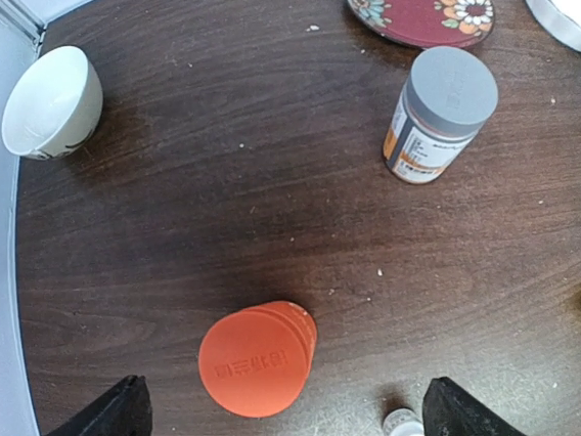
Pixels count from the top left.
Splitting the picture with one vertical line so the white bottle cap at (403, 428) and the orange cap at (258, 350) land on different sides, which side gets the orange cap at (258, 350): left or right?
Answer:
Left
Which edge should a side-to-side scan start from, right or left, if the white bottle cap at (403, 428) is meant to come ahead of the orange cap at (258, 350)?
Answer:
Right
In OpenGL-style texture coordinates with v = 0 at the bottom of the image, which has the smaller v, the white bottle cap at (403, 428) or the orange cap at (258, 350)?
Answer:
The white bottle cap
